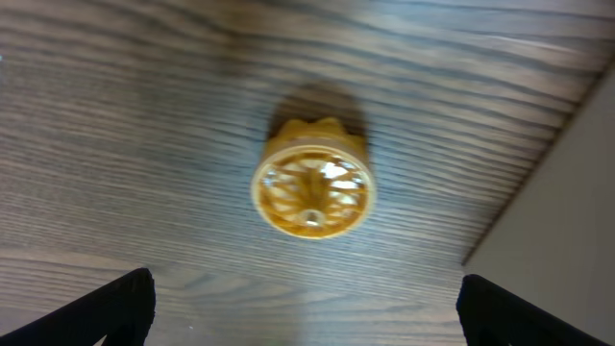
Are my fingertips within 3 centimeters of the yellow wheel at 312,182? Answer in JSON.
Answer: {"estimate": false}
